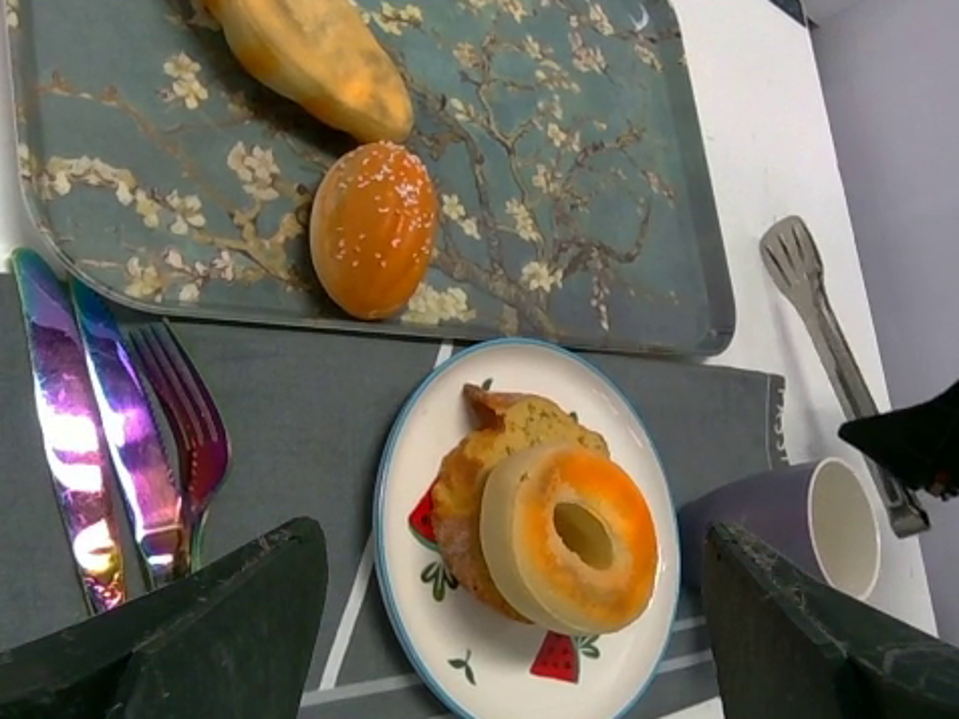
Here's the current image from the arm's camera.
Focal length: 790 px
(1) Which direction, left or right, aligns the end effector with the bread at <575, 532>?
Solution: right
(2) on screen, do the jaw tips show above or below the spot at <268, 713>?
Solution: above
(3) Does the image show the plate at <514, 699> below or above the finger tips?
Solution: below
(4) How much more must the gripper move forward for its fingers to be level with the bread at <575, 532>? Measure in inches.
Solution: 5
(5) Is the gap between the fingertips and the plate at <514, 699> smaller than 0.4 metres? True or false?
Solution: true
